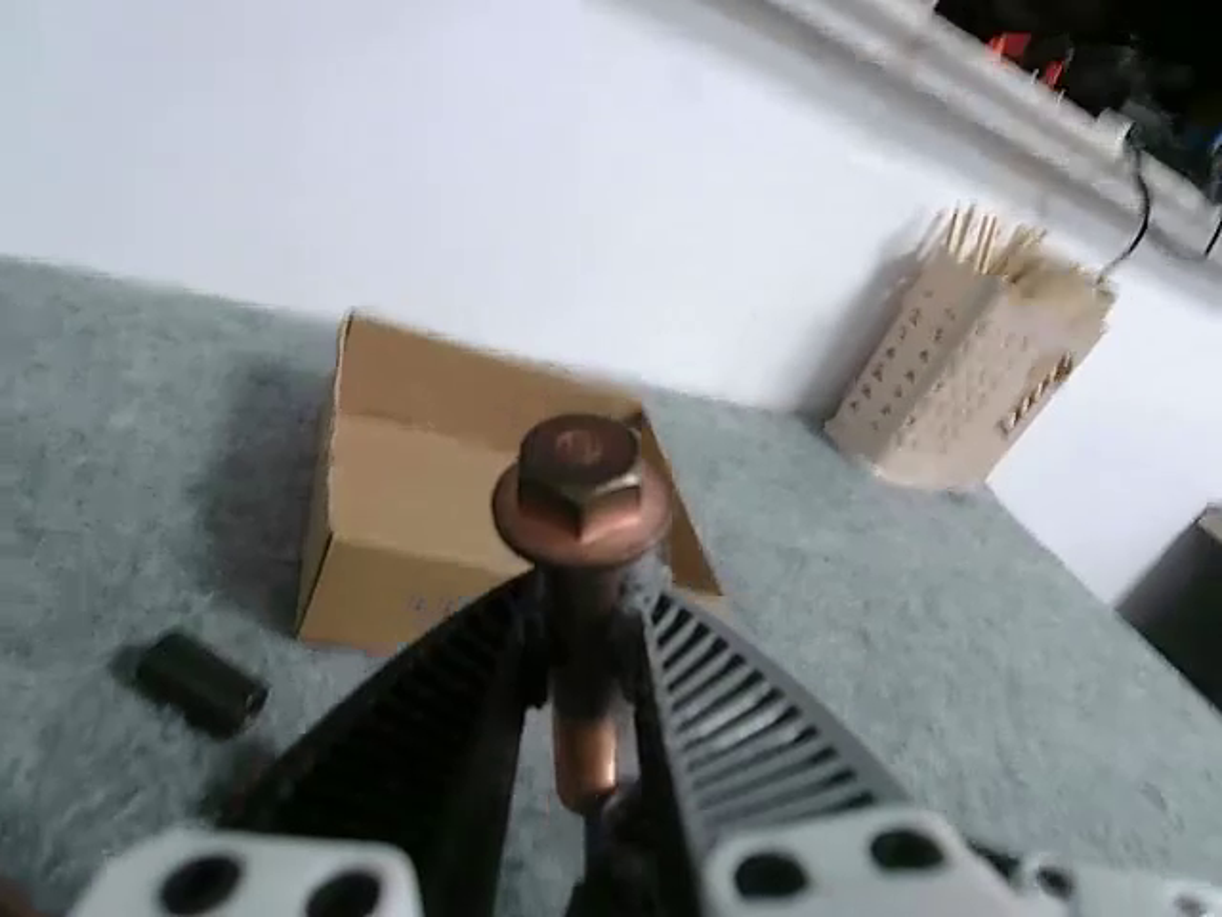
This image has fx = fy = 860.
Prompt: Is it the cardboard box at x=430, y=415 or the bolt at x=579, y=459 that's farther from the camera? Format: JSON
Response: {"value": "cardboard box"}

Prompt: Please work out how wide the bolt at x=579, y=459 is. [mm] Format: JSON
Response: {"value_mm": 14}

